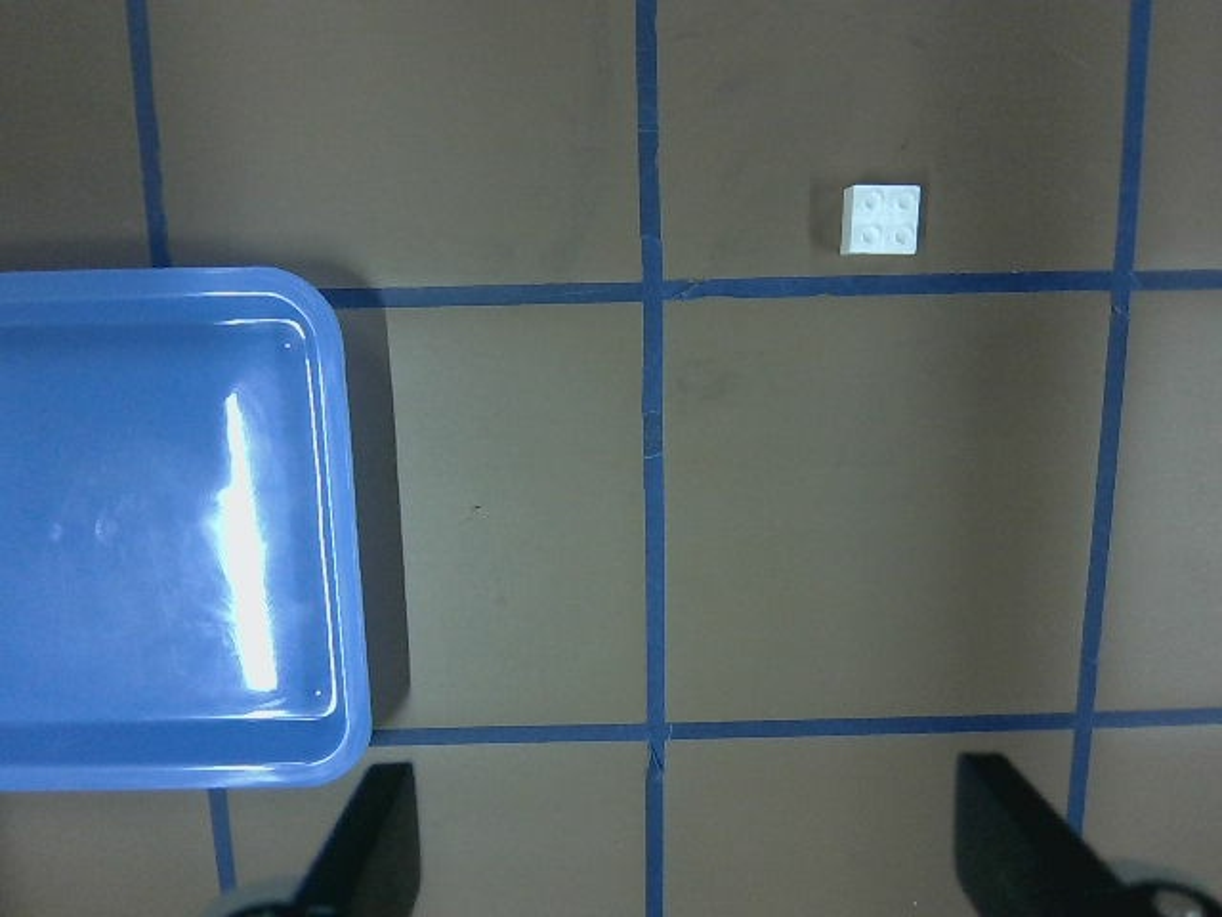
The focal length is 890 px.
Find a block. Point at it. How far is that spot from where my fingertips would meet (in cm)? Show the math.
Where the fingertips would meet: pixel (680, 778), depth ≈ 16.0 cm
Block: pixel (881, 220), depth ≈ 42.2 cm
Forward = object depth − fingertip depth = 42.2 − 16.0 = 26.2 cm
Right of the fingertips ≈ 11.5 cm
Down from the fingertips ≈ -17.1 cm
Straight-line distance = √(forward² + right² + down²) = √(26.2² + 11.5² + (-17.1)²) = 33.3 cm
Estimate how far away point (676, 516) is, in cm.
46.8
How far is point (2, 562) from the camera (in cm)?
46.7
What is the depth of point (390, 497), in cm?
46.4
